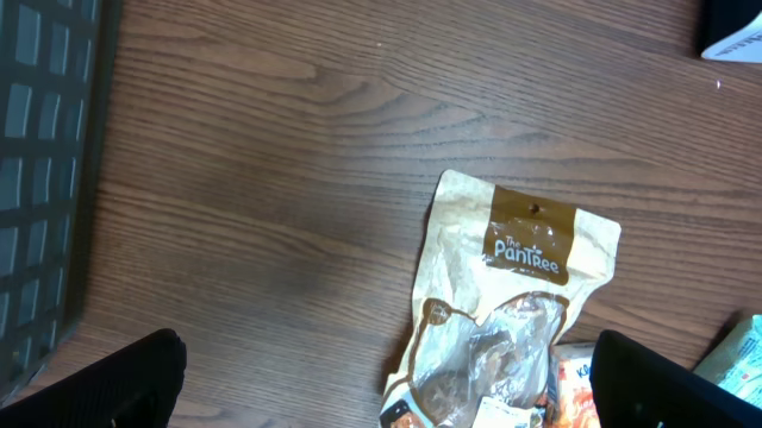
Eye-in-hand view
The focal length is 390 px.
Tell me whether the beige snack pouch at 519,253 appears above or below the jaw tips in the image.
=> above
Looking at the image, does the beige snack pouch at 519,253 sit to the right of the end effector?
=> yes
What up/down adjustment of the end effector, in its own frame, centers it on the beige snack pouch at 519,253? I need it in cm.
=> down 8.0 cm
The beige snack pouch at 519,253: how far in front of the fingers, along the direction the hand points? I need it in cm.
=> 17.6 cm
